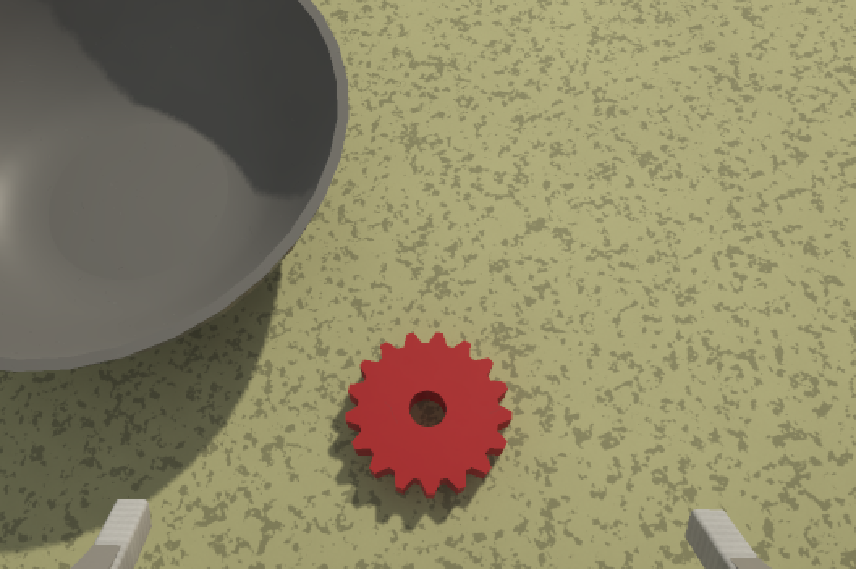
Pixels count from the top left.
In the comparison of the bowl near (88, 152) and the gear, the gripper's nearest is the gear.
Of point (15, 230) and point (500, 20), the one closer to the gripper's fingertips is point (15, 230).
